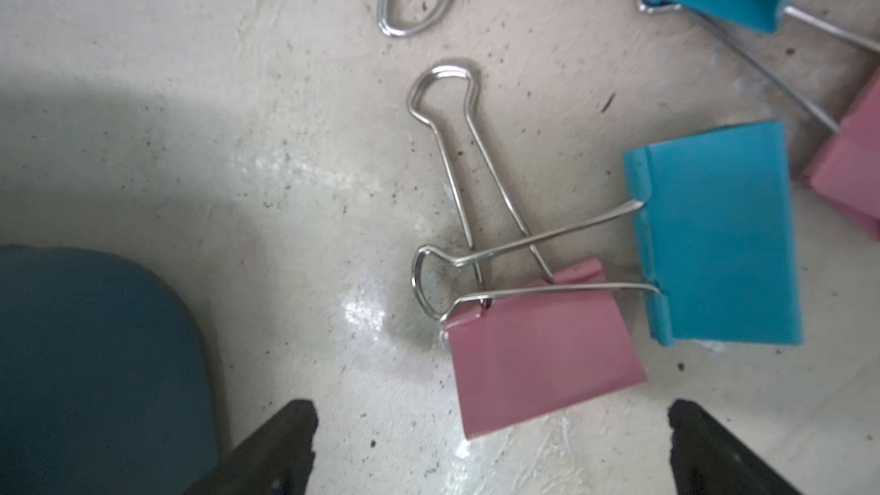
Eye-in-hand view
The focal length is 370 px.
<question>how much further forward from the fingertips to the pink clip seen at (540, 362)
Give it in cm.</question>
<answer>1.3cm.</answer>
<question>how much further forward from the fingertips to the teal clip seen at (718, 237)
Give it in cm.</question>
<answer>1.7cm.</answer>
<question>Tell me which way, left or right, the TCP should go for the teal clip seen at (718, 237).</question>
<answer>Right.</answer>
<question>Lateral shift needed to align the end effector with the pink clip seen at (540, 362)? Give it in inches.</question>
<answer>Right: 0.5in.</answer>
